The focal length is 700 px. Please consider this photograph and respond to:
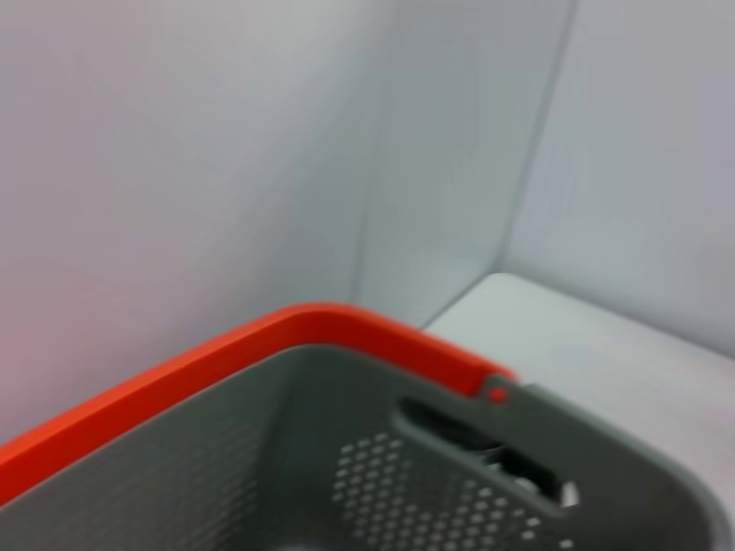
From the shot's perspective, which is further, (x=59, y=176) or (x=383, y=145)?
(x=383, y=145)

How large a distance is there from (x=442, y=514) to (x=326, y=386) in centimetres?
10.3

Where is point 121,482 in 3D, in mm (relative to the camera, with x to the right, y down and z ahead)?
(-115, 98, 339)

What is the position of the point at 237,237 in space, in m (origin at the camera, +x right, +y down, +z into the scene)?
(-0.073, -0.025, 0.414)

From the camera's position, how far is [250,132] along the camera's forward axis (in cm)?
38.9

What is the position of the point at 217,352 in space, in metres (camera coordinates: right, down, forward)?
(-0.073, 0.037, 0.359)

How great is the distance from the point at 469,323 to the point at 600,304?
17.8cm

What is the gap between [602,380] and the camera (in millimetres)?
703

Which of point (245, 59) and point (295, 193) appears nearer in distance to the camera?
point (245, 59)

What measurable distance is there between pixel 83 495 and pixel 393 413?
0.173 metres

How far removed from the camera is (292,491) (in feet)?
1.491

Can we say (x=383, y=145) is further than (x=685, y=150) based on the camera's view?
No

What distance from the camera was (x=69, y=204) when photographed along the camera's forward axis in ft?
1.016

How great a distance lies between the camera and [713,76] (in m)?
0.669

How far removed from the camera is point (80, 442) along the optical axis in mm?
308

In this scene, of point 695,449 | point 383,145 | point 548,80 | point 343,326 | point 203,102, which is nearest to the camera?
point 203,102

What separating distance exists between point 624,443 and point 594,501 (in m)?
0.039

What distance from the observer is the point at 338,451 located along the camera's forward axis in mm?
440

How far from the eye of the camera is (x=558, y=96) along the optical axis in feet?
2.508

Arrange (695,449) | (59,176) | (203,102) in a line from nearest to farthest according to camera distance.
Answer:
(59,176), (203,102), (695,449)

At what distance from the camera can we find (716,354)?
0.771m

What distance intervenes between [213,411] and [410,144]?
0.915ft

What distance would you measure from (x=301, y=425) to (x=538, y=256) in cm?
50.4
